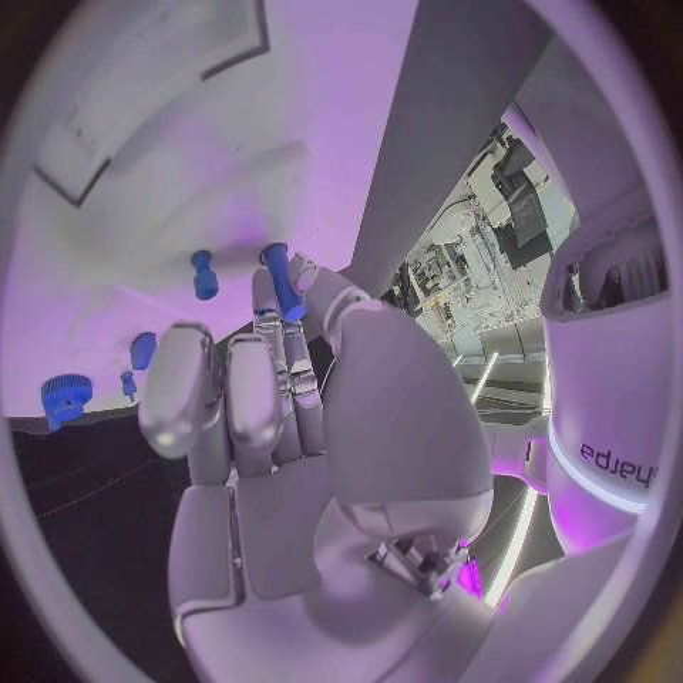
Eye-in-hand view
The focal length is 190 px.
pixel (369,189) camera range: 0.139 metres
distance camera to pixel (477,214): 2.001 metres
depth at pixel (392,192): 0.157 metres
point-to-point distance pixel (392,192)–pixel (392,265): 0.228 metres
